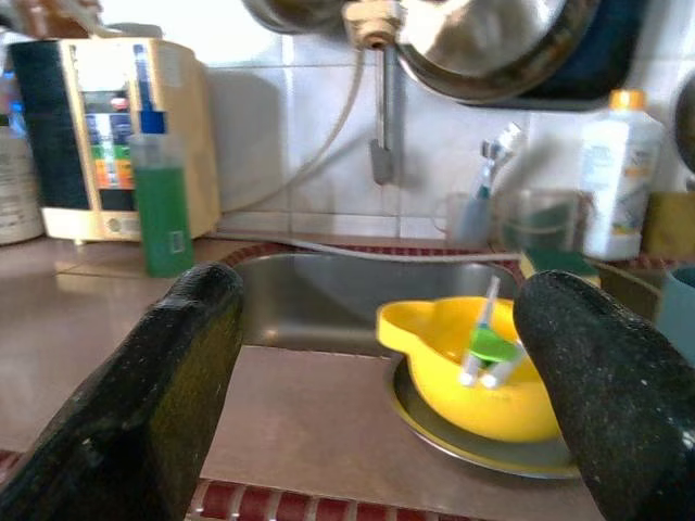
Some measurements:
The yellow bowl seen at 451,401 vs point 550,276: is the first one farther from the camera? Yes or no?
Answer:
yes
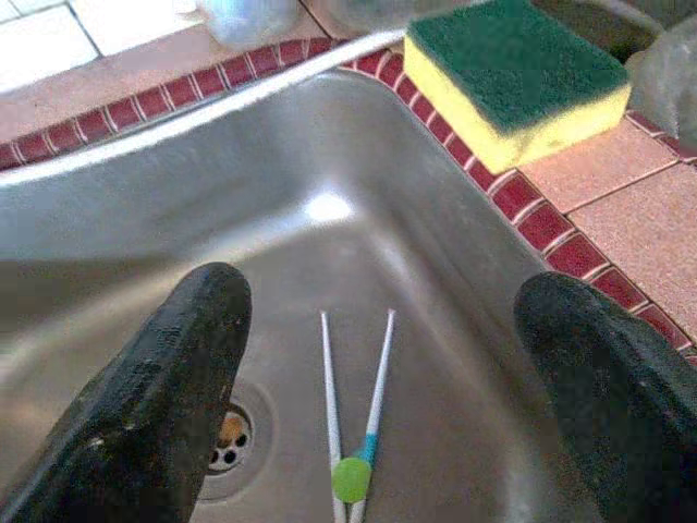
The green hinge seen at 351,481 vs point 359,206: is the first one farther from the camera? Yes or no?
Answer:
no
